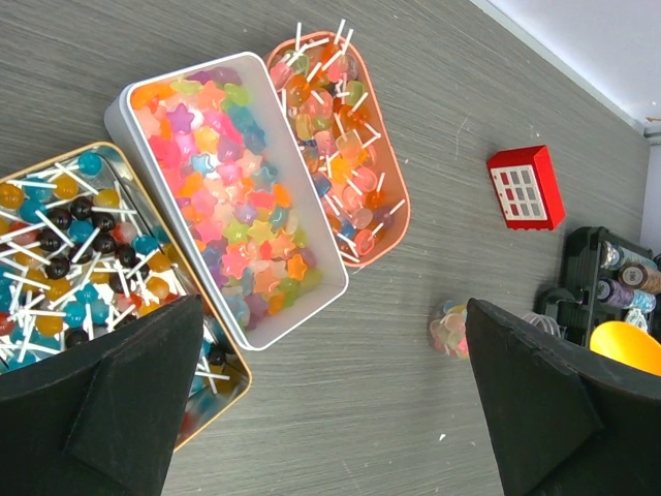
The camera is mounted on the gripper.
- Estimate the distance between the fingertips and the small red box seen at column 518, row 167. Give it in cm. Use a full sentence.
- The Euclidean distance from the gripper fingertips to the small red box seen at column 518, row 167 is 44.0 centimetres.
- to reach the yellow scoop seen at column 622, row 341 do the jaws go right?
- yes
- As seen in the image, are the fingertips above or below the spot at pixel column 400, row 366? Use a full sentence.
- The fingertips appear above the spot at pixel column 400, row 366 in the image.
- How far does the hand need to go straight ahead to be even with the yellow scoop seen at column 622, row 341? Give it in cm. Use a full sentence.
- In the pointing direction, the distance still to close between the jaws and the yellow scoop seen at column 622, row 341 is 13.0 centimetres.
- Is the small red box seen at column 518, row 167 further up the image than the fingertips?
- Yes.
